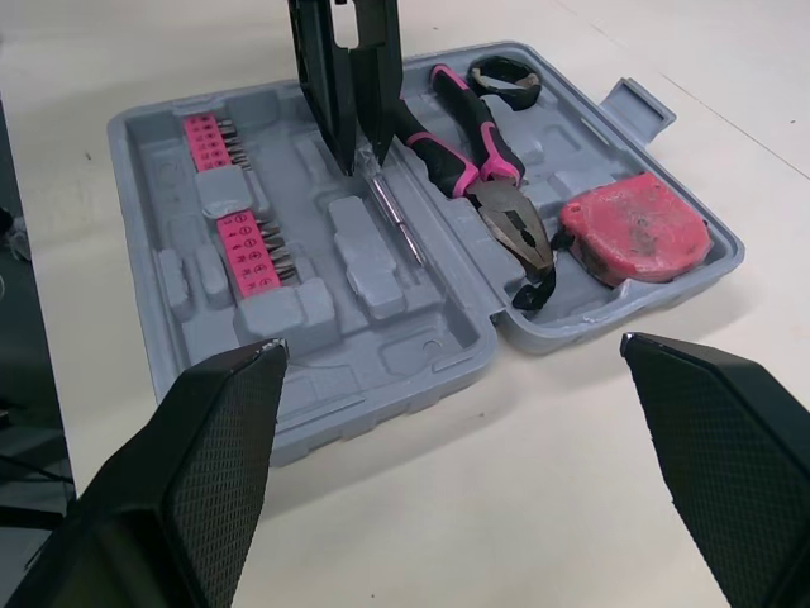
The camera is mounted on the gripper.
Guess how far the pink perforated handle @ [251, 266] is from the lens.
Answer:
20 centimetres
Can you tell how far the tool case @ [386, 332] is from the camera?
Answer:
19 centimetres
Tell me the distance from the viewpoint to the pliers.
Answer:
24 centimetres
